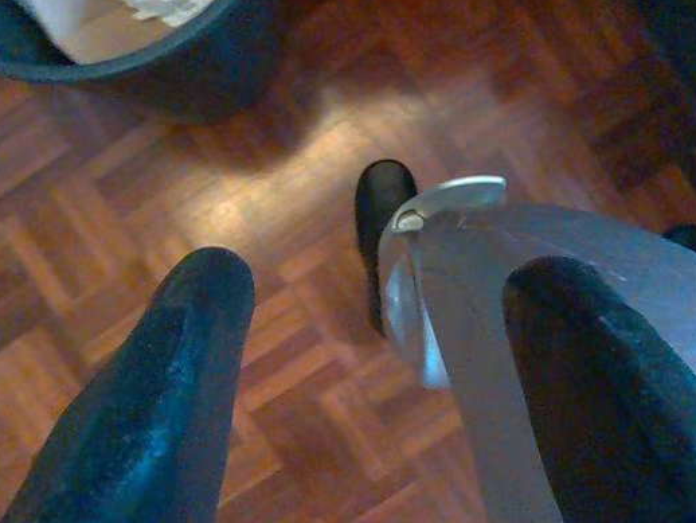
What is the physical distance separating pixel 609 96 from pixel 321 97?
316 millimetres

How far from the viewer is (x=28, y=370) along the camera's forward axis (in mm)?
624

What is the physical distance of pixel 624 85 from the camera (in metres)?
0.60

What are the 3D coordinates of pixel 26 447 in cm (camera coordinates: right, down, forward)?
(-37.4, 21.6, 63.0)

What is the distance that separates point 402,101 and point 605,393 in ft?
1.86

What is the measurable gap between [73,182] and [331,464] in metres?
0.43

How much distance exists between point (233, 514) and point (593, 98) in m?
0.62

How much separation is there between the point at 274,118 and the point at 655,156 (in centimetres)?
42.1

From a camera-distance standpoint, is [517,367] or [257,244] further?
[257,244]

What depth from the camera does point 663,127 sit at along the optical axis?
59.8cm

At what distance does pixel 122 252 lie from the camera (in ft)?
2.02

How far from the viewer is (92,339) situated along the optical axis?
0.62 m

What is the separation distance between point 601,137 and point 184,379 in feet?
2.07

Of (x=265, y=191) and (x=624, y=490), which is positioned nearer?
(x=624, y=490)

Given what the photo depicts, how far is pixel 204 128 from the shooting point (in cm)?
60.8

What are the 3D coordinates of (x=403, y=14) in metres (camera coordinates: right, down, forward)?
(0.061, -0.274, 0.599)

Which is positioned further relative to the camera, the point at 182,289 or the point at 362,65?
the point at 362,65

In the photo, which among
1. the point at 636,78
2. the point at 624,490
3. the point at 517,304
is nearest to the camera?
the point at 624,490

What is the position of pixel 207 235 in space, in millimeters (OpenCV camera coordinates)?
(-159, -29, 615)

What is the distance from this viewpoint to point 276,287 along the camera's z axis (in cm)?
61.7

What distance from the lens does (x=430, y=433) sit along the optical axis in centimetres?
62.5

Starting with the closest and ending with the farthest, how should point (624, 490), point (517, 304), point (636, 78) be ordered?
point (624, 490) → point (517, 304) → point (636, 78)

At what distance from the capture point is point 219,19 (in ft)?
1.09
